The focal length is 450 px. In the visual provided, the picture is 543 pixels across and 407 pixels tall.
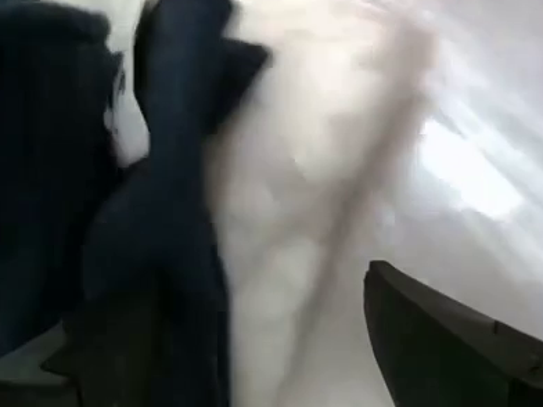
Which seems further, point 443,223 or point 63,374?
point 443,223

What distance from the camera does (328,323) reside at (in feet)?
0.44

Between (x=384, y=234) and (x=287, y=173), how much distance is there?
3.3 cm

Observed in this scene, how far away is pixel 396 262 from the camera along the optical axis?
13.0 cm

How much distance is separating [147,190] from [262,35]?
0.06 metres

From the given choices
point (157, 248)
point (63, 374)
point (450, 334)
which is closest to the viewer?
point (63, 374)

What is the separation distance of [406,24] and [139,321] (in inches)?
4.50

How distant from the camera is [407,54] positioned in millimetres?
136

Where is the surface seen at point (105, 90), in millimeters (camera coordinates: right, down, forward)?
(-48, -33, 126)

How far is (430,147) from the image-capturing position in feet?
0.43

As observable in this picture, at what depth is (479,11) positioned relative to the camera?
0.13 meters

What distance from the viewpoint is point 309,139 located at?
131mm

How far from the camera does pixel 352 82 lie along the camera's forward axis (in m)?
0.13

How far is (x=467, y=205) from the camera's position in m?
0.13

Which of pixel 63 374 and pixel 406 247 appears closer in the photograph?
pixel 63 374

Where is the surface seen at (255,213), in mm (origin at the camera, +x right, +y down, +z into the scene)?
(-5, 3, 130)

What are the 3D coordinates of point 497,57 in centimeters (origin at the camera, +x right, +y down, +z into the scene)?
(6.1, -4.0, 13.0)

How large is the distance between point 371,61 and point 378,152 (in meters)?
0.03

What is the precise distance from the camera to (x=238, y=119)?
134mm

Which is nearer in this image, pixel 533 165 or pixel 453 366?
pixel 453 366

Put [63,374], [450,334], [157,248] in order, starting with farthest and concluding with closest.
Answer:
[157,248] → [450,334] → [63,374]

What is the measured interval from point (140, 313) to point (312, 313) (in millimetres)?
64

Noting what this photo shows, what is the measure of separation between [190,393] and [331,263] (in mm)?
54
